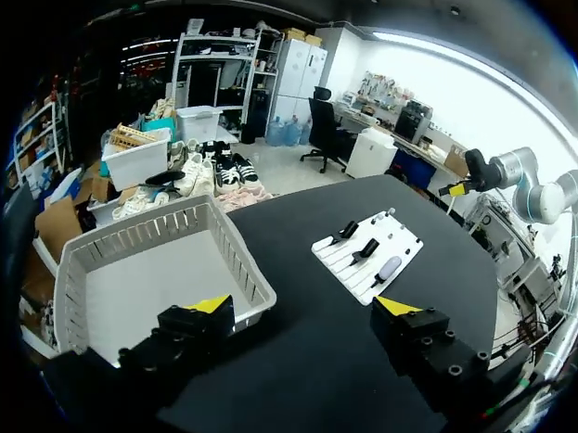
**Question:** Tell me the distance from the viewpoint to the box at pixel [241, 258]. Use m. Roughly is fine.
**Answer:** 0.26 m, roughly.

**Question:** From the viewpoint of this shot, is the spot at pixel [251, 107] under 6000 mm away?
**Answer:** Yes

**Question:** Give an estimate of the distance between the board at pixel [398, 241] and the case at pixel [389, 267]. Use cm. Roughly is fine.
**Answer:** Around 17 cm, point to point.

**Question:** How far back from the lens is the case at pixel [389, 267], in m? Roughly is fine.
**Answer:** It's about 0.30 m away.

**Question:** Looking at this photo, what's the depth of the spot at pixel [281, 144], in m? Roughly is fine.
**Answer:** Somewhere near 3.07 m.

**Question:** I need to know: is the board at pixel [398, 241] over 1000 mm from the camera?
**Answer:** No

